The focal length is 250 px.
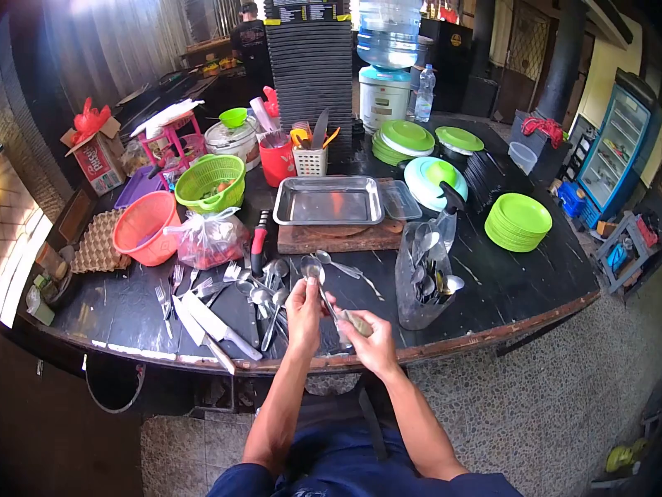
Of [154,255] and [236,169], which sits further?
[236,169]

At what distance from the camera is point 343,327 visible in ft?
1.405

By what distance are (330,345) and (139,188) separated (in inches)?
44.86

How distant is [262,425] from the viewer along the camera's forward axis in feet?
1.127

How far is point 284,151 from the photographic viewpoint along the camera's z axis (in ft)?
2.605

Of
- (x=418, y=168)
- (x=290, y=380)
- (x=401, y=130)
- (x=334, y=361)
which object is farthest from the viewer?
(x=401, y=130)

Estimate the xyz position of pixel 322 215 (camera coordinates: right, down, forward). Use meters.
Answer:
(-0.025, -0.095, 0.729)

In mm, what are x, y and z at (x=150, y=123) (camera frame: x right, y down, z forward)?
(-621, -435, 634)

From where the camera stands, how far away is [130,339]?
0.527 metres

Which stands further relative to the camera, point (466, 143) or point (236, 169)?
point (466, 143)

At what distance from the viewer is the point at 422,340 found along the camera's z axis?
0.559 m

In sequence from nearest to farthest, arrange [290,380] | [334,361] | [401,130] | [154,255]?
[290,380] < [334,361] < [154,255] < [401,130]

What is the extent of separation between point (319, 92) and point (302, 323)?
712mm

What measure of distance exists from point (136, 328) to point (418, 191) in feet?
3.235

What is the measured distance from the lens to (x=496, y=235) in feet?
2.233

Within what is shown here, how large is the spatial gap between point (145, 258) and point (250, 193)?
1.630 feet

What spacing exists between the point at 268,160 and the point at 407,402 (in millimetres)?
793

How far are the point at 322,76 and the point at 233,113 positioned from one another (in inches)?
14.65

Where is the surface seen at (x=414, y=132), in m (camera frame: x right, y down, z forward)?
(0.343, -0.468, 0.919)

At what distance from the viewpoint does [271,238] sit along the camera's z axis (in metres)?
0.718

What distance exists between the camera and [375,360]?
1.272ft

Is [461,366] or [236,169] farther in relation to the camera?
[461,366]

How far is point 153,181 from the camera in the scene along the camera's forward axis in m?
0.983
